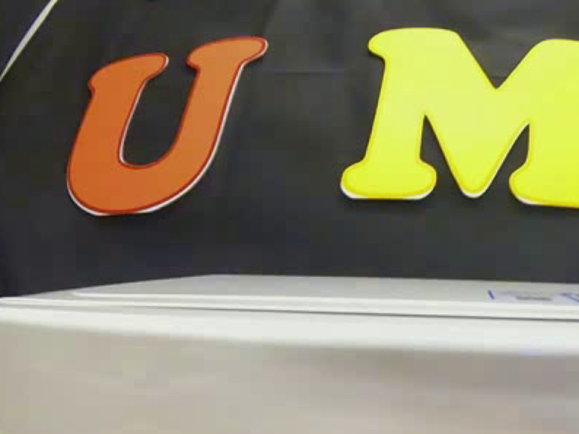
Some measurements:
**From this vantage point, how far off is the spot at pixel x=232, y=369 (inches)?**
5.2 in

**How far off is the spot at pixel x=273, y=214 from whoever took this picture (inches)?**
23.6 in

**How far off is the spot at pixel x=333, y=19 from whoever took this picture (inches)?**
26.0 in

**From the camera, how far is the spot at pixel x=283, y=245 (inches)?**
23.0 in

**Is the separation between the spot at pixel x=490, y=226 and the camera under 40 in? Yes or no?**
yes

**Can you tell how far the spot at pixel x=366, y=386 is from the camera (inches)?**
4.6 in

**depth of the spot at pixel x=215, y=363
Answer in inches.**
5.3 in

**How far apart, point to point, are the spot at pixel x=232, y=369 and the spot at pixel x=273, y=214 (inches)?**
18.5 in

